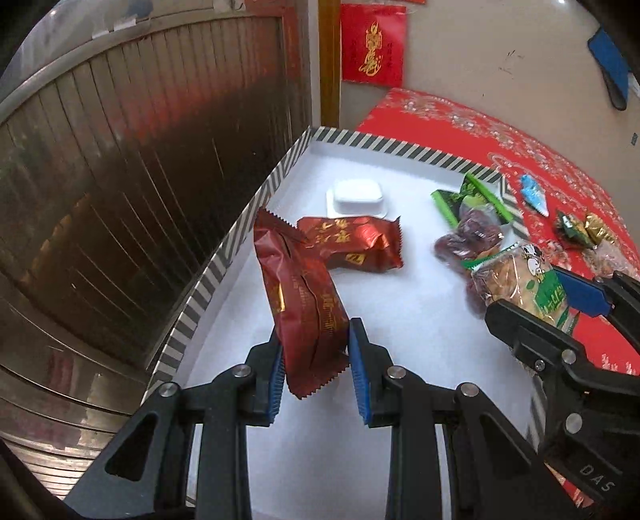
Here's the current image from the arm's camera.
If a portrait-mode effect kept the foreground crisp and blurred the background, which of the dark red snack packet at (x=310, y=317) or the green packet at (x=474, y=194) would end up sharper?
The dark red snack packet
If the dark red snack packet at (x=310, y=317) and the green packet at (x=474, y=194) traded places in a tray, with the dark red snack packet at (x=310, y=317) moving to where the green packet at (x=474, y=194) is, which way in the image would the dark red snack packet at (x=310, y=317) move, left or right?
Right
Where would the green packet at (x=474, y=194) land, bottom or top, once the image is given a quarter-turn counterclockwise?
Top
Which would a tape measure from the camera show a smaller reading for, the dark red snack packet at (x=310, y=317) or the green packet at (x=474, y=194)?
The dark red snack packet
